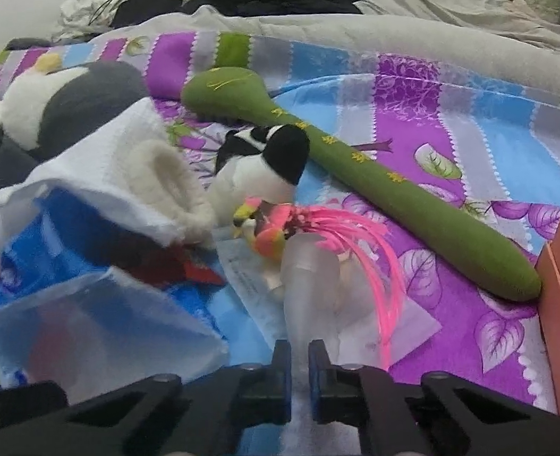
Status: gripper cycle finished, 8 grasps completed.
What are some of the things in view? Plush toys, a patterned cloth, plastic packaging and black gripper fingers.
The spot at pixel (539, 272) from the green plush stick @ (416, 202), distance? roughly 91 mm
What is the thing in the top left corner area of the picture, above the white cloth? It is a soft plush item in dark grey and white.
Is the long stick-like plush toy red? No, the long stick-like plush toy is green.
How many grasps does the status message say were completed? The status message says 8 grasps were completed.
